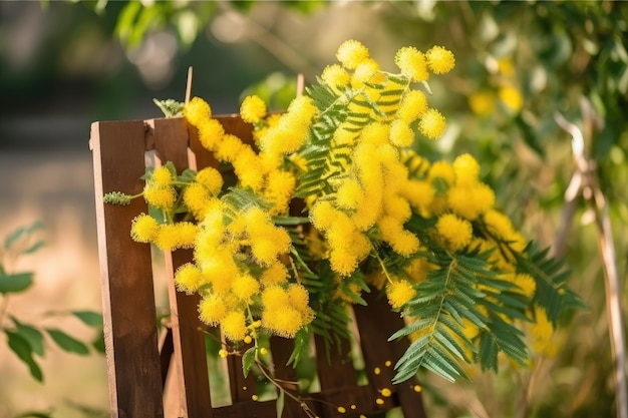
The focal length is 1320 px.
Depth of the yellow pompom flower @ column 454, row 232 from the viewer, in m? approximately 0.610 m
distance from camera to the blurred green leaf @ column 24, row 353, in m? approximately 0.700 m
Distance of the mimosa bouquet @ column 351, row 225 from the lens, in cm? approximately 56.5 cm
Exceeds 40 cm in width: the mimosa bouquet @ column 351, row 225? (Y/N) N
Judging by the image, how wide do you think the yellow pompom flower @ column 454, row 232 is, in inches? approximately 0.6 in
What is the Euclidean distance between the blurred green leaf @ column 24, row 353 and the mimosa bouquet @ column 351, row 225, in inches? approximately 9.0 in
